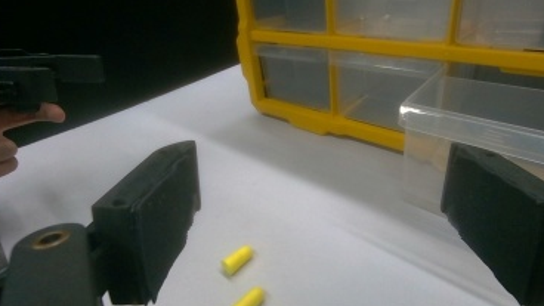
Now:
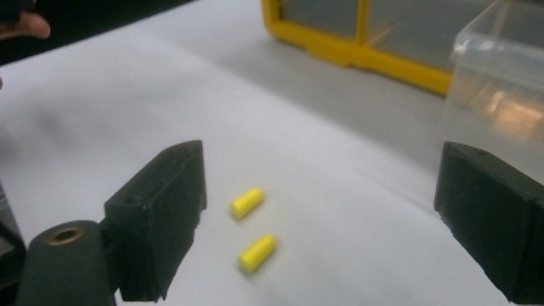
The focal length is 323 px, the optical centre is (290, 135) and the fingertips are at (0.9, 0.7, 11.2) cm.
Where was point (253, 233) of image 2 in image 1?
[243, 288]
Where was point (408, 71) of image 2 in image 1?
[378, 135]
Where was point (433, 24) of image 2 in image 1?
[393, 94]
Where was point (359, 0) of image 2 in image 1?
[330, 79]
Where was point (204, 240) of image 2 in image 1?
[199, 297]
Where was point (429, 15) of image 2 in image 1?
[388, 88]
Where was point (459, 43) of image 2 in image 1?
[403, 109]
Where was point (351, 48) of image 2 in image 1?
[327, 118]
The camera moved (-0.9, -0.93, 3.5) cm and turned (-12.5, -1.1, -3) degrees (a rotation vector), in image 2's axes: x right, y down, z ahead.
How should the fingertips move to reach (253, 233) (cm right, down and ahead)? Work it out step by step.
Match in image 1: (243, 288)
Lens distortion: small
With the camera's turn undone = (243, 288) rotated by (12.5, 1.1, 3) degrees = (247, 206)
Disparity in y = 206 − 233 = -27 px
Pixels from centre = 206 − 135 = 71 px
Depth = (focal length × move down − pixels from centre × move ahead) ÷ disparity = (323 × (-0.93) − 71 × 3.5) ÷ (-27) = (-300.39 − 248.5) ÷ (-27) = -548.89 ÷ (-27) = 20.3 cm
Right of the camera = (x − centre x) × depth ÷ focal length = (253 − 290) × 20.3 ÷ 323 = -2.3 cm
Down from the camera = (y − centre y) × depth ÷ focal length = (233 − 135) × 20.3 ÷ 323 = 6.2 cm
From the fingertips = (right, down, depth) − fingertips = (-2.3, 6.2, 20.3) − (0.9, 0.7, 11.2) = (-3.2, 5.5, 9.1) cm
Between the fingers? no
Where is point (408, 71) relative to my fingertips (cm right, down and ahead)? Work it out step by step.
Match in image 1: (378, 135)
Lens distortion: small, but the parallax is too slight for a reliable depth
Estimated depth ≈ 30.2 cm
Right of the camera = (x − centre x) × depth ÷ focal length = (408 − 290) × 30.2 ÷ 323 = 11.0 cm
Down from the camera = (y − centre y) × depth ÷ focal length = (71 − 135) × 30.2 ÷ 323 = -6.0 cm
From the fingertips = (right, down, depth) − fingertips = (11.0, -6.0, 30.2) − (0.9, 0.7, 11.2) = (10.1, -6.7, 19.0) cm
Between the fingers? no
